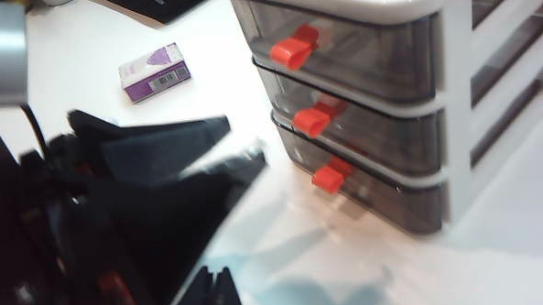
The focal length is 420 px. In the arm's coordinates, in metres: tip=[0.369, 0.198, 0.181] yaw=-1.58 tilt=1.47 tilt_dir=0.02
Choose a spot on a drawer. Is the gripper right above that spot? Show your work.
Drawer: pixel (411, 208)
Spot straight below the gripper: below the image
Offset right in the image ≈ 0.067 m
Offset up in the image ≈ 0.106 m
Image right, in the arm's axes = (cos(yaw), sin(yaw)) = (cos(-1.58), sin(-1.58)) = (-0.009, -1.000)
Image up, in the arm's axes = (-sin(yaw), cos(yaw)) = (1.000, -0.009)
Move = offset right * image right + offset up * image up = 0.067 * (-0.009, -1.000) + 0.106 * (1.000, -0.009) = (0.105, -0.068) m
Target = tip + move = (0.369, 0.198) + (0.105, -0.068) = (0.474, 0.130) m
Distance to move = sqrt(0.105^2 + (-0.068)^2) = 0.125 m
Lined up (within 0.02 m)? 0.125 >= 0.02, so no
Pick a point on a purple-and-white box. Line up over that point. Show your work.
Purple-and-white box: pixel (161, 69)
Spot straight below the gripper: below the image
Offset right in the image ≈ -0.139 m
Offset up in the image ≈ 0.350 m
Image right, in the arm's axes = (cos(yaw), sin(yaw)) = (cos(-1.58), sin(-1.58)) = (-0.009, -1.000)
Image up, in the arm's axes = (-sin(yaw), cos(yaw)) = (1.000, -0.009)
Move = offset right * image right + offset up * image up = -0.139 * (-0.009, -1.000) + 0.350 * (1.000, -0.009) = (0.351, 0.136) m
Target = tip + move = (0.369, 0.198) + (0.351, 0.136) = (0.720, 0.334) m
Distance to move = sqrt(0.351^2 + 0.136^2) = 0.376 m
Lined up already (within 0.02 m)? 0.376 >= 0.02, so no
